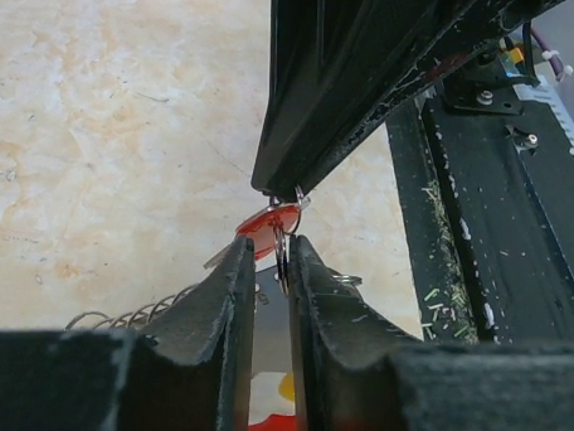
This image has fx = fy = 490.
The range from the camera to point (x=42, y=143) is 33.7 centimeters.
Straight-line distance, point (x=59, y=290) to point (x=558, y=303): 29.6 centimeters.
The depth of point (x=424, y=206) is 37.3 centimeters.
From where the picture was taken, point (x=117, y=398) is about 3.5 centimeters away.
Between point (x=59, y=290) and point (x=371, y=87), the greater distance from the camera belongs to point (x=59, y=290).
